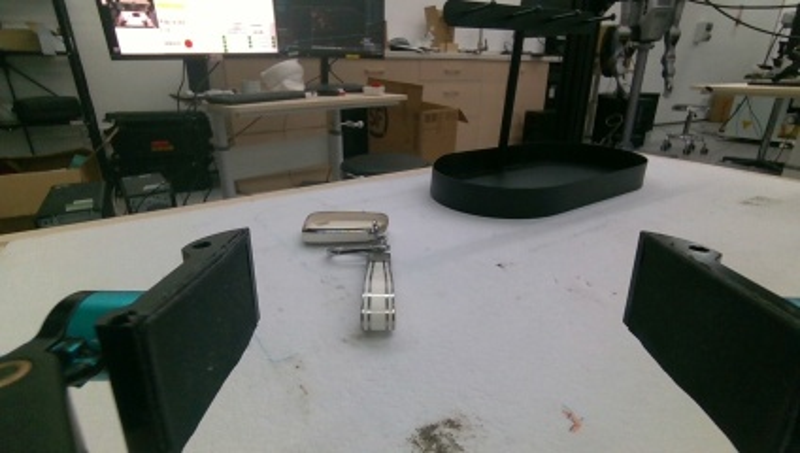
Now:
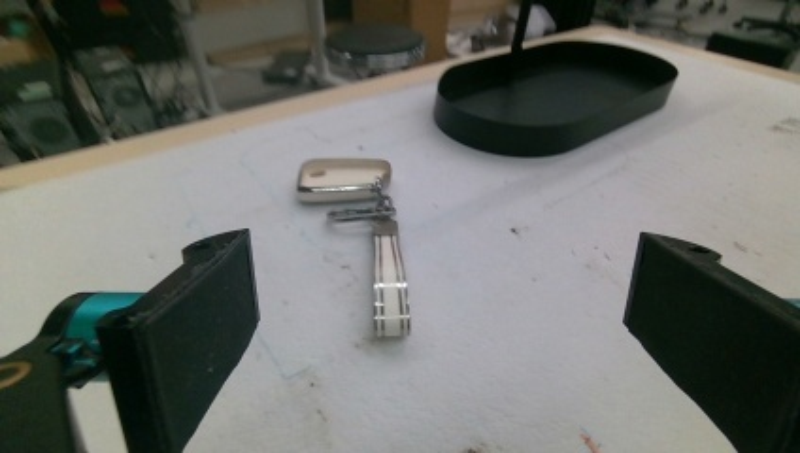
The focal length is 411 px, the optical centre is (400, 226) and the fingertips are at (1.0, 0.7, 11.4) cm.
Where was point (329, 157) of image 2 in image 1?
[333, 211]
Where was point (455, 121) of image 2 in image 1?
[449, 190]
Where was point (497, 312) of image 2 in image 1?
[481, 320]
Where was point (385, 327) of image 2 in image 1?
[371, 320]
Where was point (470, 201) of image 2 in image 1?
[460, 245]
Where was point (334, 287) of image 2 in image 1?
[328, 300]
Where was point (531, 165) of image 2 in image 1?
[517, 223]
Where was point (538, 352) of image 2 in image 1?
[520, 348]
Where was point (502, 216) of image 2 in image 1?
[489, 255]
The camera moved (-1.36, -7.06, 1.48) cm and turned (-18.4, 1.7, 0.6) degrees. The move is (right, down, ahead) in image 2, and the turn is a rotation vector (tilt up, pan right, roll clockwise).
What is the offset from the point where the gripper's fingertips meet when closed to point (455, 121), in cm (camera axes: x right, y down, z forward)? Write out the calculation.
In image 1: (449, 190)
Lens distortion: small
Corrected for the turn = (449, 190) rotated by (18.4, -1.7, -0.6) degrees = (439, 48)
Disparity in y = 48 − 121 = -73 px
Pixels from centre = 48 − 226 = -178 px
Depth = (focal length × move down − pixels from centre × move ahead) / disparity = (411 × (-7.06) − (-178) × 1.48) / (-73) = (-2901.66 − (-263.44)) / (-73) = -2638.22 / (-73) = 36.1 cm
Right of the camera = (x − centre x) × depth / focal length = (455 − 400) × 36.1 / 411 = 4.8 cm
Down from the camera = (y − centre y) × depth / focal length = (121 − 226) × 36.1 / 411 = -9.2 cm
Offset = (right, down, depth) − fingertips = (4.8, -9.2, 36.1) − (1.0, 0.7, 11.4) = (3.8, -9.9, 24.7) cm
Between the fingers? no
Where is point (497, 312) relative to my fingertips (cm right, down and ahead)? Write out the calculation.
In image 1: (481, 320)
Lens distortion: small
Corrected for the turn = (481, 320) rotated by (18.4, -1.7, -0.6) degrees = (467, 185)
Disparity in y = 185 − 312 = -127 px
Pixels from centre = 185 − 226 = -41 px
Depth = (focal length × move down − pixels from centre × move ahead) / disparity = (411 × (-7.06) − (-41) × 1.48) / (-127) = (-2901.66 − (-60.68)) / (-127) = -2840.98 / (-127) = 22.4 cm
Right of the camera = (x − centre x) × depth / focal length = (497 − 400) × 22.4 / 411 = 5.3 cm
Down from the camera = (y − centre y) × depth / focal length = (312 − 226) × 22.4 / 411 = 4.7 cm
Offset = (right, down, depth) − fingertips = (5.3, 4.7, 22.4) − (1.0, 0.7, 11.4) = (4.3, 4.0, 11.0) cm
Between the fingers? no
